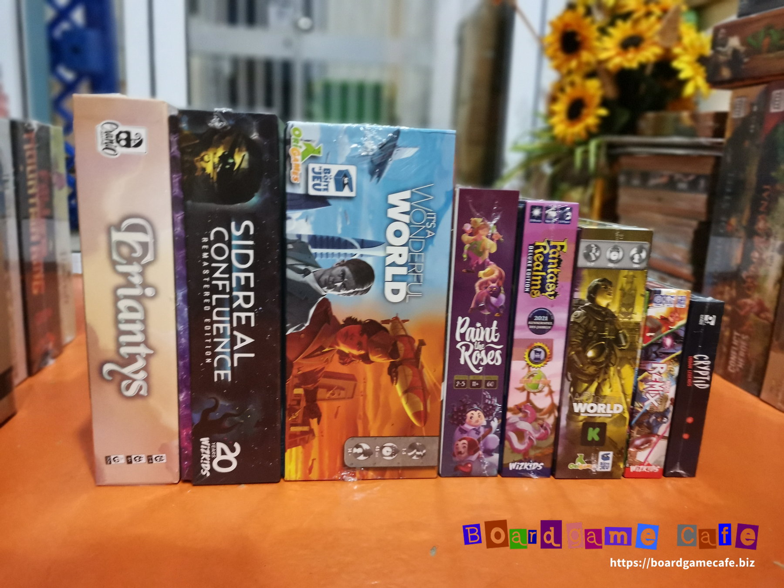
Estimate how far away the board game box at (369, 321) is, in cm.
56.9
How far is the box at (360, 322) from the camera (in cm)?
56.9
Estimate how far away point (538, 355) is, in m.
0.571
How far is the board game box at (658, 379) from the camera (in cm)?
56.5
